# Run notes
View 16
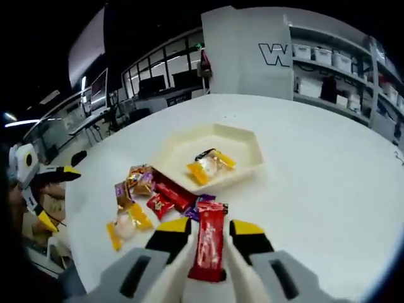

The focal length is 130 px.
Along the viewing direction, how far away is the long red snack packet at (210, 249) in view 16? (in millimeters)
Approximately 111 millimetres.
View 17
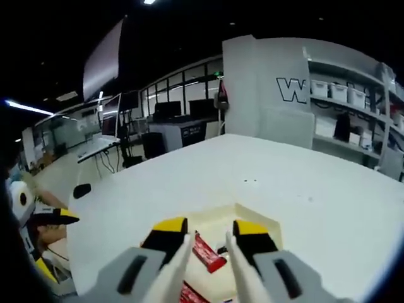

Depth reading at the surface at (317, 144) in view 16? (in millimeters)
I'd estimate 279 millimetres.
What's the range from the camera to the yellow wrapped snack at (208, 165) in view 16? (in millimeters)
Estimated at 216 millimetres.
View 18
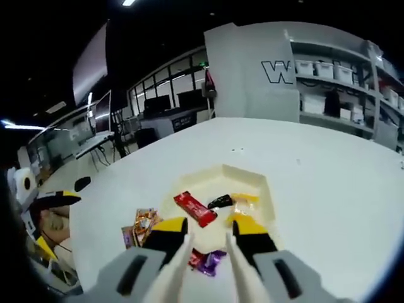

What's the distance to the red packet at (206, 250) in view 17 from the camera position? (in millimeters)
I'd estimate 193 millimetres.
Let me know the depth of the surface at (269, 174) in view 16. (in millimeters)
The depth is 217 millimetres.
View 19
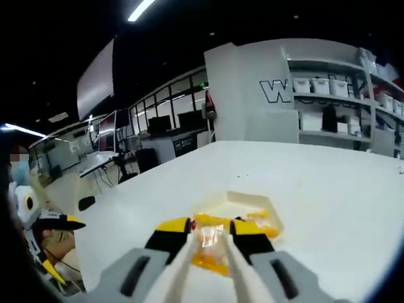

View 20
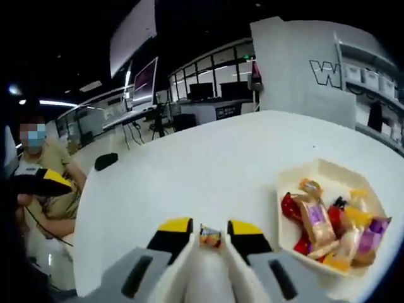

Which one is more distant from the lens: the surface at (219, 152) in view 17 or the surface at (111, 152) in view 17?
That's the surface at (111, 152) in view 17.
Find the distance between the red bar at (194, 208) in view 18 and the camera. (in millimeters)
I'd say 229 millimetres.
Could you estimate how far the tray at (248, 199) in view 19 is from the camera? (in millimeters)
The depth is 318 millimetres.
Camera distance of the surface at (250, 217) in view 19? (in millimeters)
256 millimetres from the camera.
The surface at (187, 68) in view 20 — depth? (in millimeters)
About 4305 millimetres.
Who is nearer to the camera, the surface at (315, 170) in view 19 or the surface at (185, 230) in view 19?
The surface at (185, 230) in view 19 is in front.
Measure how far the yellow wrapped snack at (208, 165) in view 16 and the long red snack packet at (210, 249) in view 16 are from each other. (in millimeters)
Looks like 132 millimetres.
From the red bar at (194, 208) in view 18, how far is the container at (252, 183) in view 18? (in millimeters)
Close to 138 millimetres.
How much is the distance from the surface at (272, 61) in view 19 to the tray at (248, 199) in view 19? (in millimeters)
My estimate is 2668 millimetres.
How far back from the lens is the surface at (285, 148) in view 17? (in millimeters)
762 millimetres.
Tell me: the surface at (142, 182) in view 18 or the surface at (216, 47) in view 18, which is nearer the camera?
The surface at (142, 182) in view 18 is nearer the lens.
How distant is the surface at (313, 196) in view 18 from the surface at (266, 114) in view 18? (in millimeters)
Around 860 millimetres, point to point.
